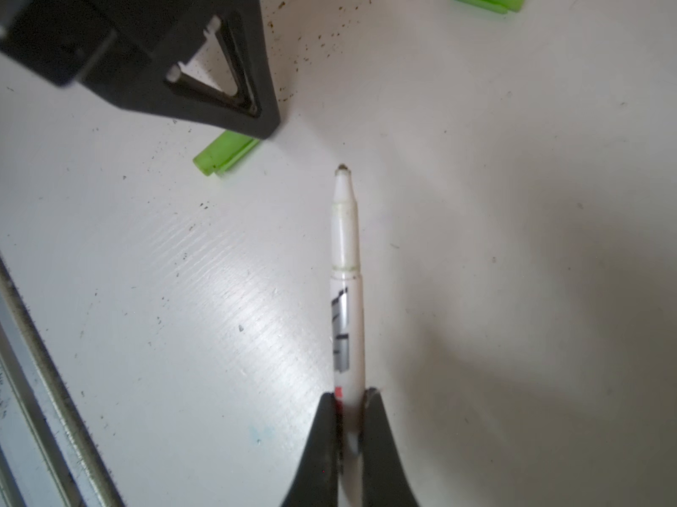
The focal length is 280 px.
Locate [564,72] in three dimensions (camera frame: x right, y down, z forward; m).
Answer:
(0.119, -0.089, 0.142)

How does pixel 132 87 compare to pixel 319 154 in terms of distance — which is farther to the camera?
pixel 319 154

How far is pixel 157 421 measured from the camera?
159mm

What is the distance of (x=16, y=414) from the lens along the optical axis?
0.170 meters

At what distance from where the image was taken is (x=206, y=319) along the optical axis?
0.160 meters

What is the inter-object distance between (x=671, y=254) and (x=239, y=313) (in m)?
0.213

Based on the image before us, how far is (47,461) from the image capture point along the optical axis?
0.164 metres

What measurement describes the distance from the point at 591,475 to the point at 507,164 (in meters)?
0.138

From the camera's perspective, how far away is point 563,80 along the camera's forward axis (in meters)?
0.142

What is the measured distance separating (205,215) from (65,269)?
94 millimetres

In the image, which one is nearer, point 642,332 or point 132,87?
point 132,87

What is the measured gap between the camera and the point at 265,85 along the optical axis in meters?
0.136

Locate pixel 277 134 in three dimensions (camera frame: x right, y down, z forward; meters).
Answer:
(-0.035, -0.065, 0.165)

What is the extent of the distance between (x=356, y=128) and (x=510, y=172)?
0.084 meters

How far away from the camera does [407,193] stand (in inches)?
5.87

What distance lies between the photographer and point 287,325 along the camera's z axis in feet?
0.500

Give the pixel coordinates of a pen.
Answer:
[346, 246]

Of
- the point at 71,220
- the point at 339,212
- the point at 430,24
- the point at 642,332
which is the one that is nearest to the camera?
the point at 339,212
